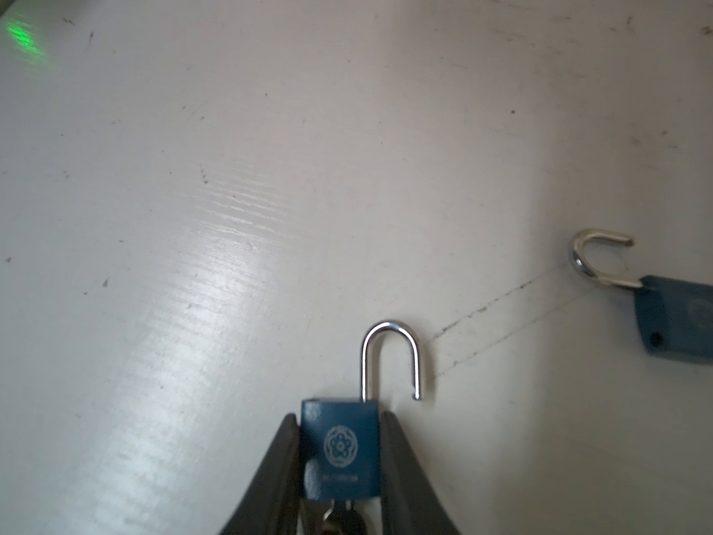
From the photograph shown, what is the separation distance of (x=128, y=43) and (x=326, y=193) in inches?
5.28

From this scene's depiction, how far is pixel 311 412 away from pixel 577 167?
0.453 ft

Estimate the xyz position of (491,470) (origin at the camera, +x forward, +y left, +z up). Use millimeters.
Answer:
(99, -42, -60)

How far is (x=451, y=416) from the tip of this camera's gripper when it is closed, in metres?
0.038

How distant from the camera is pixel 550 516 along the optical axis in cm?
9.6

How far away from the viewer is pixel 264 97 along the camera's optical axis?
0.137m

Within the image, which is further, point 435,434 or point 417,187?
point 417,187

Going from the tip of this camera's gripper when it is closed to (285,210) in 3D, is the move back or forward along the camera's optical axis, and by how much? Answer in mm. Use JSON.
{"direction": "forward", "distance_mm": 26}

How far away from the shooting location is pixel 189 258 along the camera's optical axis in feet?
0.378

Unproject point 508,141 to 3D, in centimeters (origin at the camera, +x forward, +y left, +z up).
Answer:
(13.2, -6.5, 5.1)

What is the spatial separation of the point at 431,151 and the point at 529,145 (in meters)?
0.042

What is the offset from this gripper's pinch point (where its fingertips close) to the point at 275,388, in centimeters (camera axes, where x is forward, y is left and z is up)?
(0.8, 2.2, 0.9)

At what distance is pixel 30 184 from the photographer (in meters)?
0.123

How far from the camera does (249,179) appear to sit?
12.5 centimetres

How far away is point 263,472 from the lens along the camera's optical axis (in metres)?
0.071

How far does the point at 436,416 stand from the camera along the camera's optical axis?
103mm

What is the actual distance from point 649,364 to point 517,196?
0.069 metres

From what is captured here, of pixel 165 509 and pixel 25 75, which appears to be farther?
pixel 25 75

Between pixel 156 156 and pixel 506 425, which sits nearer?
pixel 506 425

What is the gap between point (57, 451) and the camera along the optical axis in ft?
0.317

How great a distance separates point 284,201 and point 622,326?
0.434 ft

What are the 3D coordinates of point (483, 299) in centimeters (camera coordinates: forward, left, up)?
(11.3, -4.6, -1.1)

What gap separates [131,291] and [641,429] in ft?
0.602

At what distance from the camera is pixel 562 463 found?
0.100 metres

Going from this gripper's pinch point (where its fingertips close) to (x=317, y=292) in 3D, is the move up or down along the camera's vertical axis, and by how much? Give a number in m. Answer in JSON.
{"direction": "up", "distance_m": 0.039}
